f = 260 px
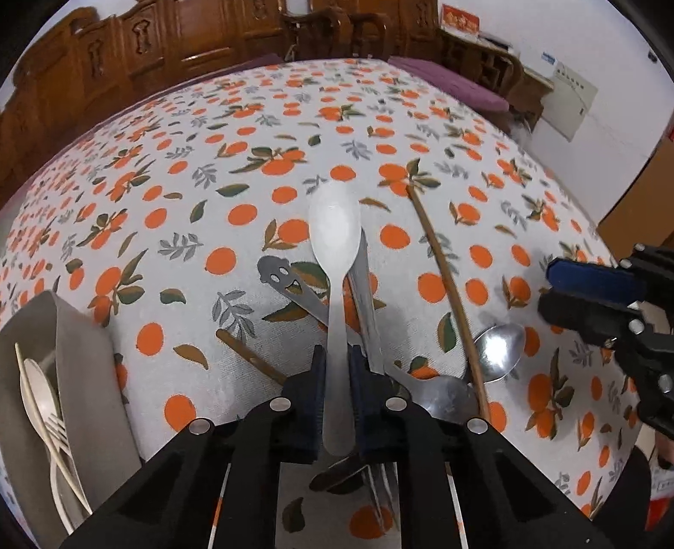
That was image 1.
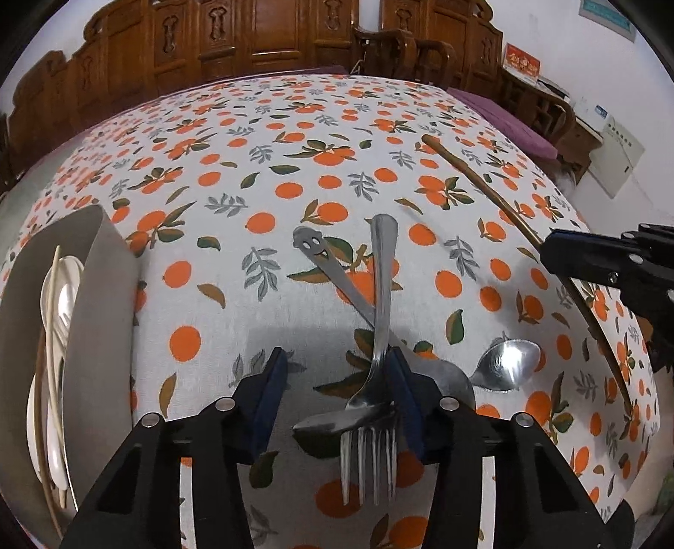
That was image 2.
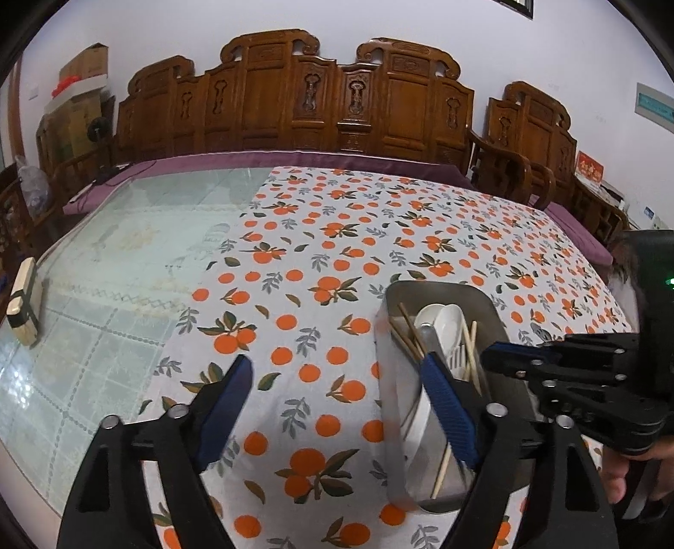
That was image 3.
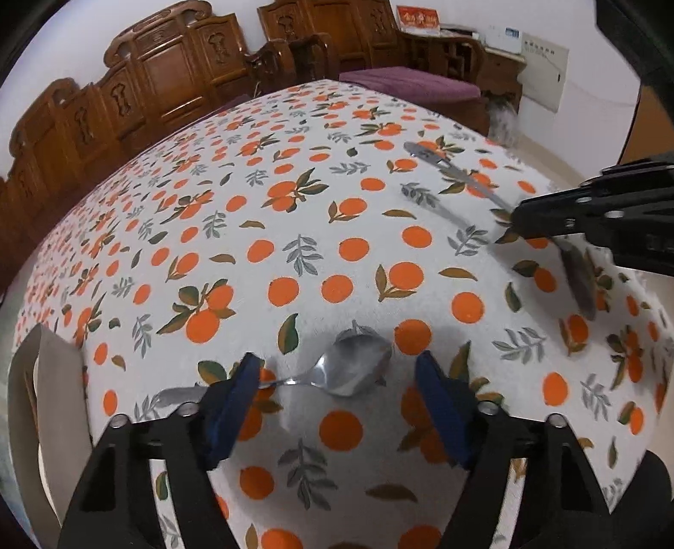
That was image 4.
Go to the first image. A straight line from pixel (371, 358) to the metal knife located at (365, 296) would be 3.6 cm long.
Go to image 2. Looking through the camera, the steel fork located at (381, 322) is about 14.2 cm away.
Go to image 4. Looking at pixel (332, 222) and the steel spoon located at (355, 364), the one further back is pixel (332, 222).
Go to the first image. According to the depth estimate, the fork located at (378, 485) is 9.7 cm from the camera.
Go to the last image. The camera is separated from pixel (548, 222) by 9.7 cm.
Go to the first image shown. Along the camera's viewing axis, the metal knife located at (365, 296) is 14.9 cm out.
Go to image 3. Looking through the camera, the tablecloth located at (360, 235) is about 41.2 cm away.
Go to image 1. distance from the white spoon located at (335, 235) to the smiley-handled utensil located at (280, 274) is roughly 4.5 cm
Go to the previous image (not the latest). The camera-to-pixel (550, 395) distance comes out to 9.2 cm.
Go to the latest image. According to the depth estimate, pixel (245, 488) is 9.5 cm from the camera.
